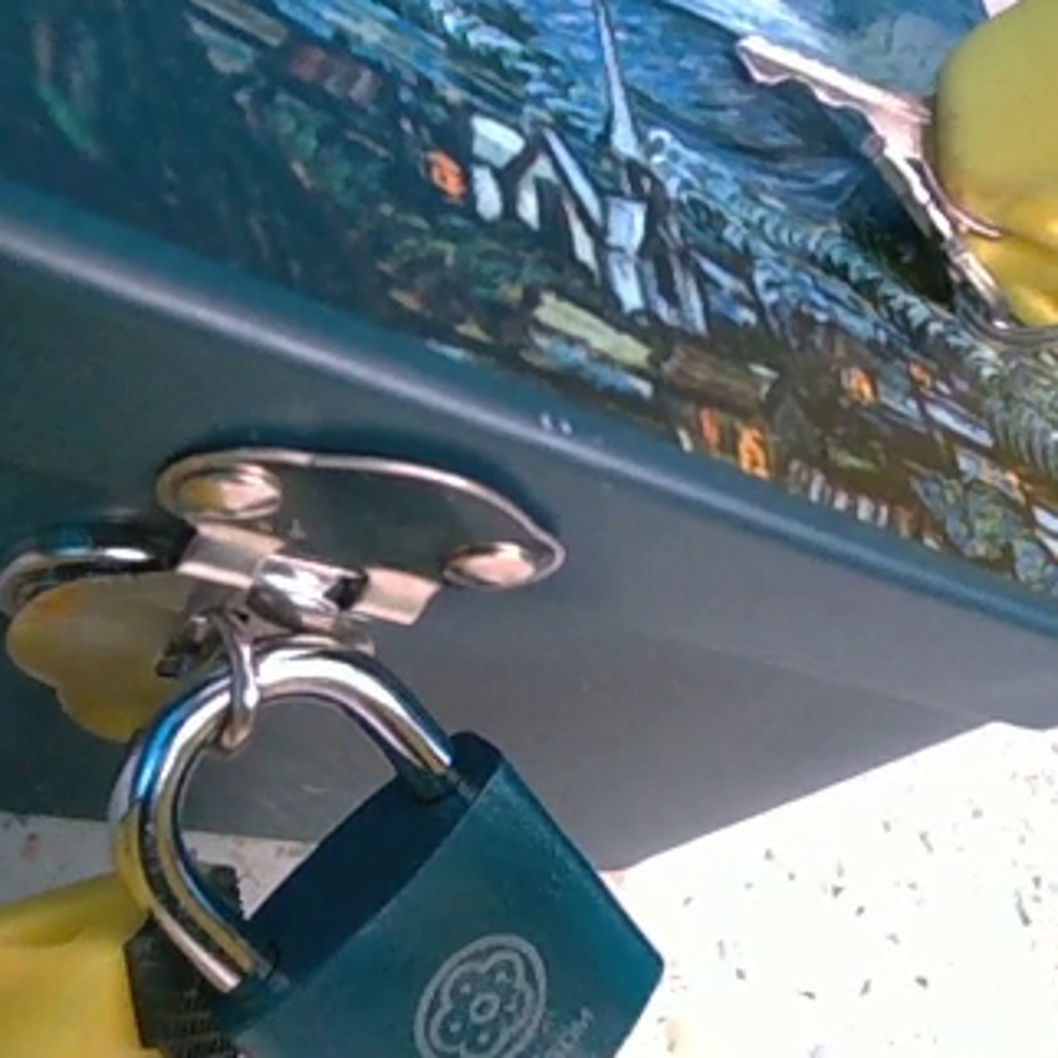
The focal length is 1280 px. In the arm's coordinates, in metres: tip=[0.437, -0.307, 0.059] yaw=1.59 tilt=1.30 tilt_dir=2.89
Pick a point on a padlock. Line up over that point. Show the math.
Padlock: at (445, 977)
Going straight down, the gripper lands at: (647, 934)
Offset right in the image: about -0.016 m
Offset up in the image: about -0.007 m
Image right, in the arm's axes = (cos(yaw), sin(yaw)) = (cos(1.59), sin(1.59)) = (-0.019, 1.000)
Image up, in the arm's axes = (-sin(yaw), cos(yaw)) = (-1.000, -0.019)
Move = offset right * image right + offset up * image up = -0.016 * (-0.019, 1.000) + (-0.007) * (-1.000, -0.019) = (0.007, -0.016) m
Target = tip + move = (0.437, -0.307) + (0.007, -0.016) = (0.444, -0.323) m
Distance to move = sqrt(0.007^2 + (-0.016)^2) = 0.017 m
Lined up before moving (within 0.02 m)? 0.017 < 0.02, so yes
